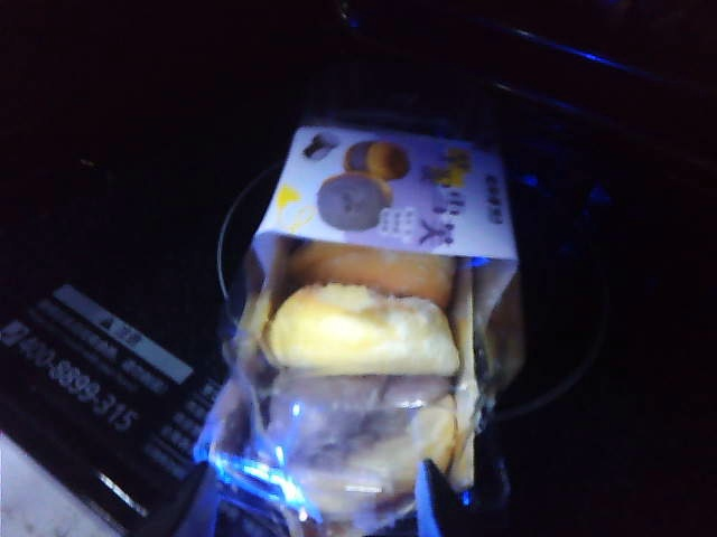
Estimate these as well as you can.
Who's closer to the camera, pixel (322, 294) or pixel (46, 294)?
pixel (322, 294)

Work out how far pixel (695, 430) is from pixel (364, 166). (in m) No need to be exact.
about 0.14 meters

Tell me the distance from the viewpoint to pixel (695, 430). (in m) No need to be exact.
about 0.17 meters

Roughly how far is pixel (46, 294) from pixel (296, 329) in the actual scene? (in m) No need to be exact.
about 0.11 meters

Quick one: pixel (73, 225) or pixel (296, 329), which is farther out from the camera?
pixel (73, 225)

